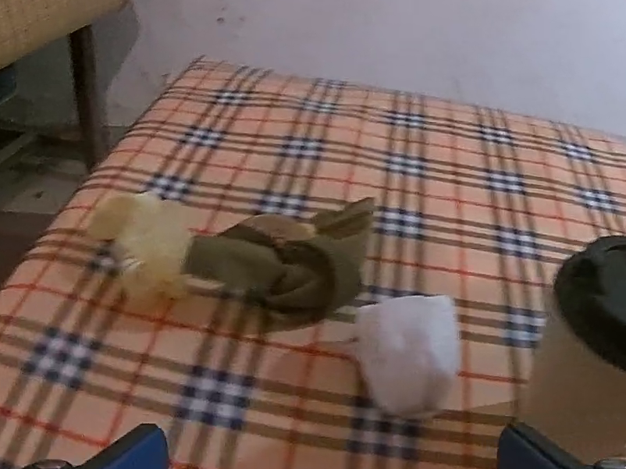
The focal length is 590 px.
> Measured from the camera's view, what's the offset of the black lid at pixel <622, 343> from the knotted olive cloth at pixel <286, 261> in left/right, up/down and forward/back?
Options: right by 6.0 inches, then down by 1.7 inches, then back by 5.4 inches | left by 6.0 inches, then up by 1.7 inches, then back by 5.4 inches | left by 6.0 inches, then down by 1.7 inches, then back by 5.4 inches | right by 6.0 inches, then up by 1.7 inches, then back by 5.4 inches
right by 6.0 inches, then down by 1.7 inches, then back by 5.4 inches
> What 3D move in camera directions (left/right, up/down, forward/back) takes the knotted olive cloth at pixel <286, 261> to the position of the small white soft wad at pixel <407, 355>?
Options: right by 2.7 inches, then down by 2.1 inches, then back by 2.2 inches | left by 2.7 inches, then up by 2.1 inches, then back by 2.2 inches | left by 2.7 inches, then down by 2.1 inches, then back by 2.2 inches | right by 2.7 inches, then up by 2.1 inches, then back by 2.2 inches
right by 2.7 inches, then down by 2.1 inches, then back by 2.2 inches
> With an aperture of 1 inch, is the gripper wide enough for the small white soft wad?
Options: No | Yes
No
